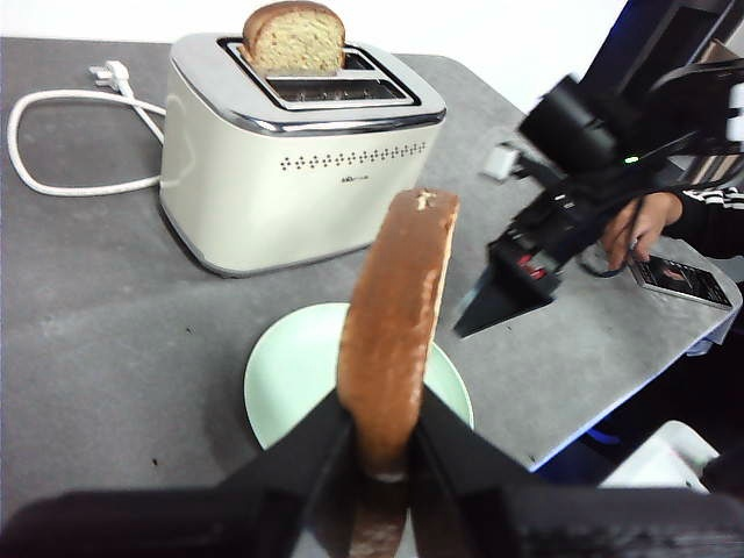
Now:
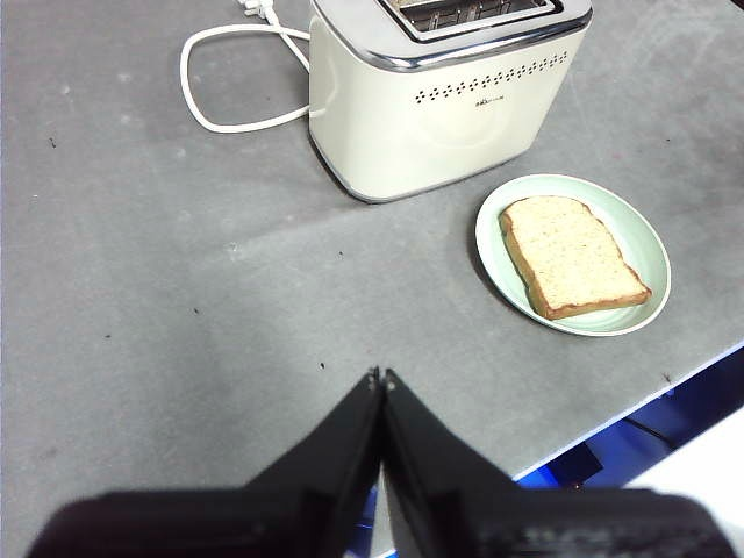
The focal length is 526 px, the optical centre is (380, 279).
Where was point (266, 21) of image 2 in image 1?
[119, 93]
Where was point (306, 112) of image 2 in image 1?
[156, 182]
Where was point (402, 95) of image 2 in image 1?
[267, 160]
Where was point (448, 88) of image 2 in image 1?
[314, 159]
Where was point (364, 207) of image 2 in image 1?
[219, 281]
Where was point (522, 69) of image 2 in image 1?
[385, 151]
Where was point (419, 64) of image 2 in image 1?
[285, 130]
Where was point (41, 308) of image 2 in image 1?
out of view
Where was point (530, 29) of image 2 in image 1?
[392, 116]
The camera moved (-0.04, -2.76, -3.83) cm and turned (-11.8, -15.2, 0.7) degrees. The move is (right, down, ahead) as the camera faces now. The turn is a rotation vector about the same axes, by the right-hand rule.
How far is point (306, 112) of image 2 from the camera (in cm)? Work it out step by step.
Match in image 1: (156, 182)
Lens distortion: small
With the camera's turn undone = (156, 182) rotated by (11.8, 15.2, -0.7) degrees = (298, 77)
Shift in y = 77 − 112 = -35 px
Pixels from centre = 77 − 279 = -202 px
Depth = (focal length × move down − pixels from centre × move ahead) ÷ shift = (526 × (-2.76) − (-202) × (-3.83)) ÷ (-35) = (-1451.76 − 773.66) ÷ (-35) = -2225.42 ÷ (-35) = 63.6 cm
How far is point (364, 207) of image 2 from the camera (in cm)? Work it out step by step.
Match in image 1: (219, 281)
Lens distortion: small
With the camera's turn undone = (219, 281) rotated by (11.8, 15.2, -0.7) degrees = (361, 174)
Shift in y = 174 − 207 = -33 px
Pixels from centre = 174 − 279 = -105 px
Depth = (focal length × move down − pixels from centre × move ahead) ÷ shift = (526 × (-2.76) − (-105) × (-3.83)) ÷ (-33) = (-1451.76 − 402.15) ÷ (-33) = -1853.91 ÷ (-33) = 56.2 cm
